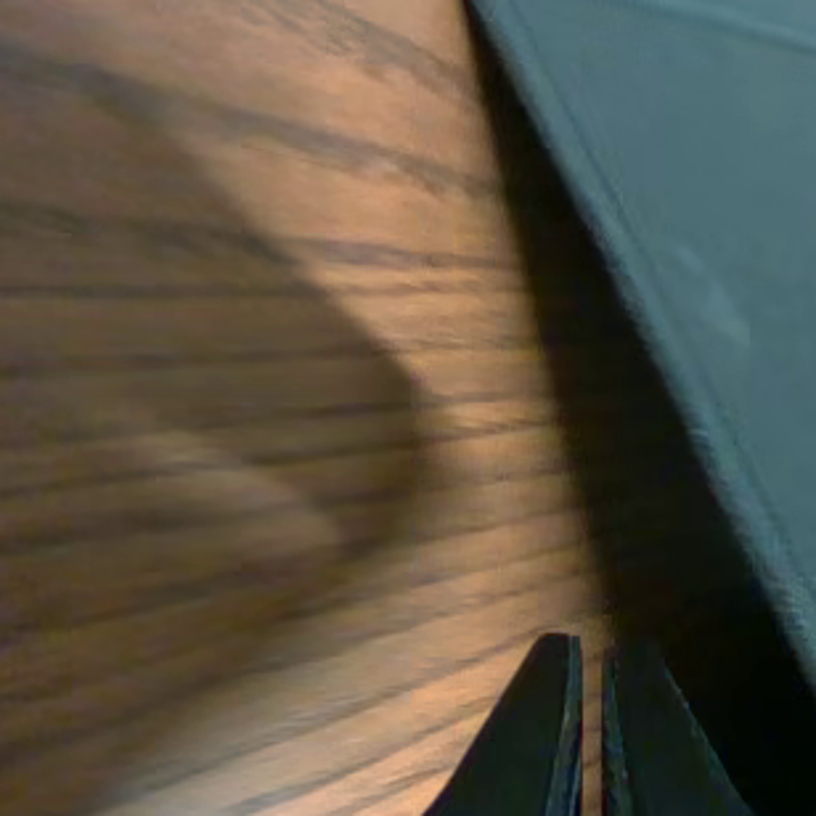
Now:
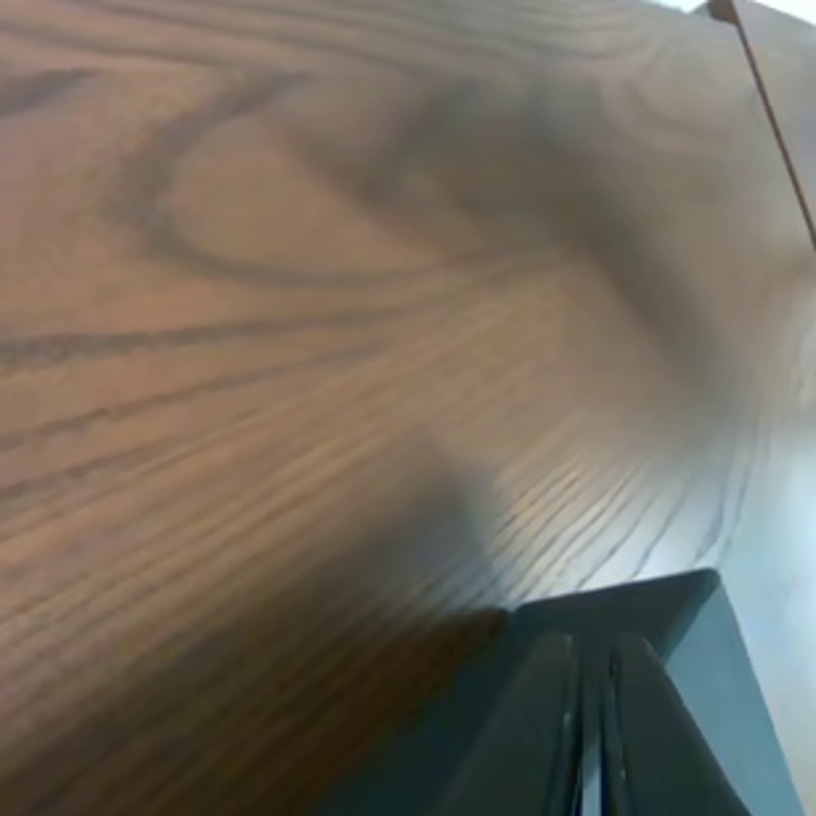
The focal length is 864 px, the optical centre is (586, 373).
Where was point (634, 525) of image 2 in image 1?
out of view
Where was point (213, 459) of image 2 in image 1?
out of view
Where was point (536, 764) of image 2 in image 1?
on the gripper
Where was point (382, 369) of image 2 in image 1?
out of view
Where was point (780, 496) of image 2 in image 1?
out of view
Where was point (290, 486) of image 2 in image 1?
out of view
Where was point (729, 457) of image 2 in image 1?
out of view
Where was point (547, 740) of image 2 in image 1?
on the gripper
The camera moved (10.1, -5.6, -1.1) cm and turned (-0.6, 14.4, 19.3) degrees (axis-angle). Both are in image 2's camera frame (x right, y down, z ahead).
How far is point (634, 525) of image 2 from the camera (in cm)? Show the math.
Same point in image 1: out of view, so can't triangulate
Depth by eye: about 42.0 cm
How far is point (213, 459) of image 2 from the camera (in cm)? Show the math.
Same point in image 1: out of view, so can't triangulate
Depth by eye: about 22.9 cm
